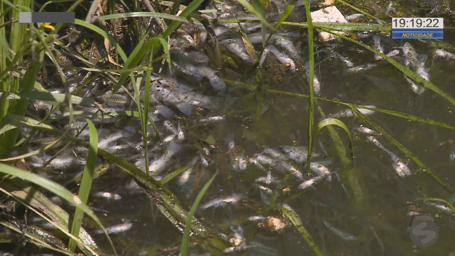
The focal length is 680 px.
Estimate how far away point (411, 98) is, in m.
1.42
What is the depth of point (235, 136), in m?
1.36
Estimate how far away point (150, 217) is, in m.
1.24
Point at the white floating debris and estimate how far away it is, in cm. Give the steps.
Pixel: (328, 18)
Edge pixels: (325, 7), (332, 39)
Span in pixels = sqrt((332 - 325)^2 + (39 - 7)^2) = 33 px
Actual span: about 7.6 cm
Depth = focal length * actual span / span in pixels = 680 * 7.6 / 33 = 156.6 cm
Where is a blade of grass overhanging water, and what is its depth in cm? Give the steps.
Pixel: (147, 186)
Edge pixels: (11, 115), (225, 246)
Span in pixels = sqrt((225 - 11)^2 + (246 - 115)^2) = 251 px
Actual span: about 45.5 cm
Depth = focal length * actual span / span in pixels = 680 * 45.5 / 251 = 123.3 cm
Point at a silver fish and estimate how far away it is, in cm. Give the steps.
Pixel: (394, 159)
Edge pixels: (370, 136), (408, 175)
Span in pixels = sqrt((408 - 370)^2 + (175 - 136)^2) = 54 px
Actual span: about 10.4 cm
Depth = focal length * actual span / span in pixels = 680 * 10.4 / 54 = 131.0 cm
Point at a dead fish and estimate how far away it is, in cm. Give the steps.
Pixel: (351, 112)
Edge pixels: (319, 119), (375, 107)
Span in pixels = sqrt((375 - 319)^2 + (119 - 107)^2) = 57 px
Actual span: about 11.8 cm
Depth = focal length * actual span / span in pixels = 680 * 11.8 / 57 = 140.8 cm
